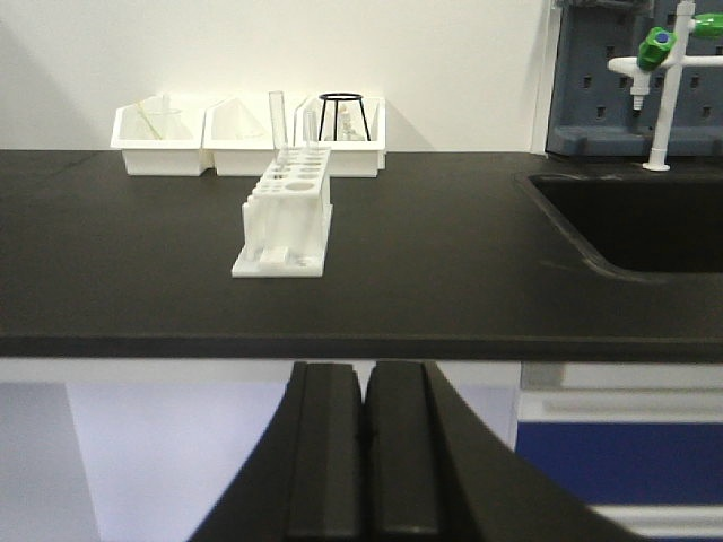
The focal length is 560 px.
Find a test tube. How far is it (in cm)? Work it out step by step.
Pixel: (276, 117)
Opposite edges: (275, 90), (281, 160)
Apparent size = sqrt((281 - 275)**2 + (160 - 90)**2) = 70 px
Physical size ~ 8.8 cm
Depth = focal length * physical size / apparent size = 560 * 8.8 / 70 = 70.4 cm
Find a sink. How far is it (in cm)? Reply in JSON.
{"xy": [633, 226], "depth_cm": 99.3}
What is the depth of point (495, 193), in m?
0.890
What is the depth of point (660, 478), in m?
0.569
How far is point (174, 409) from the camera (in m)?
0.975
